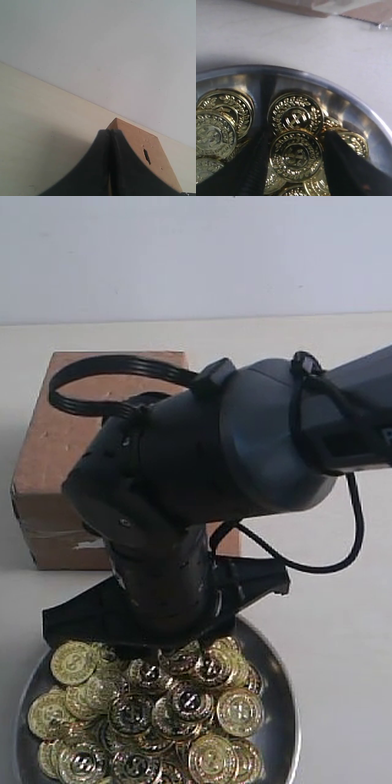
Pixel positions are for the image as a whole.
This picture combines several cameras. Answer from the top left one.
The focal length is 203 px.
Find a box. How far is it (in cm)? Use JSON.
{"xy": [160, 165], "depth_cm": 42.8}
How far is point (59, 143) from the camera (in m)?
0.47
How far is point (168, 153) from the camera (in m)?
0.74
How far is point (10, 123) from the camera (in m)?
0.45
